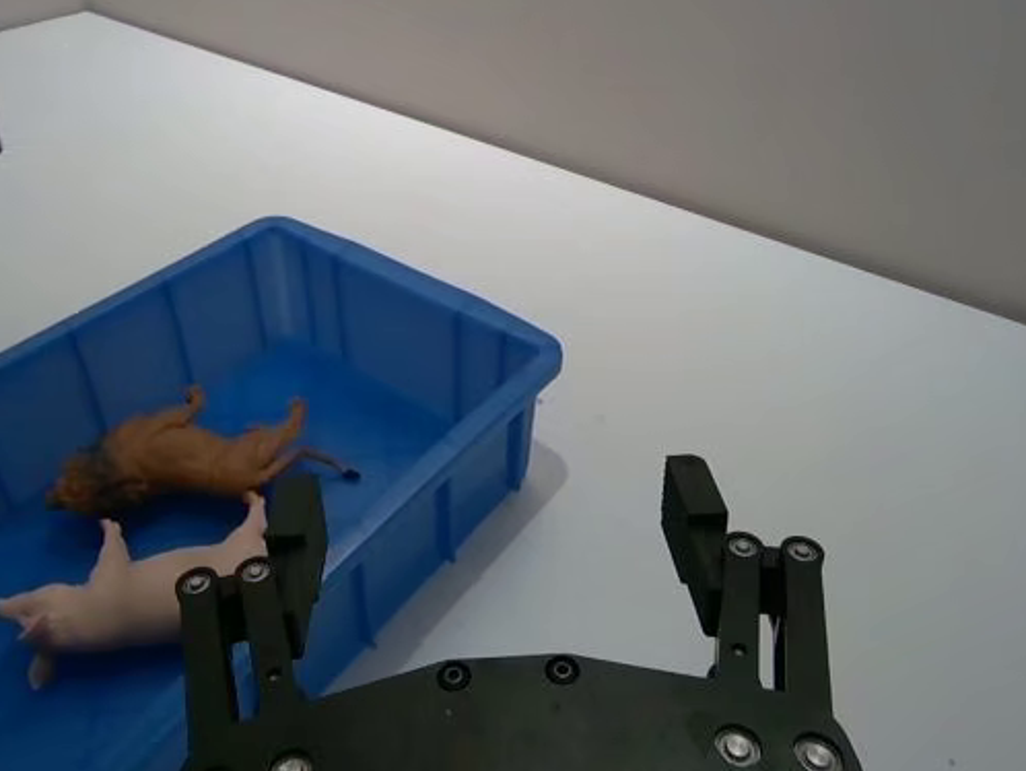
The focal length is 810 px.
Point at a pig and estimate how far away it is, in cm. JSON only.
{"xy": [124, 609], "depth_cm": 27.6}
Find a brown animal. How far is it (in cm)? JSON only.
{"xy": [155, 454], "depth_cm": 33.0}
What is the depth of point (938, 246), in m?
0.487
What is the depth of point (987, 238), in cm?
46.8
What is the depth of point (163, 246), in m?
0.526
